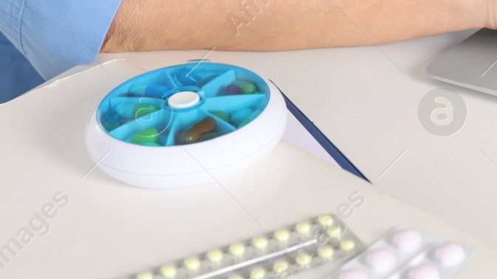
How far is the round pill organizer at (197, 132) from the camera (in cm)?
105.5
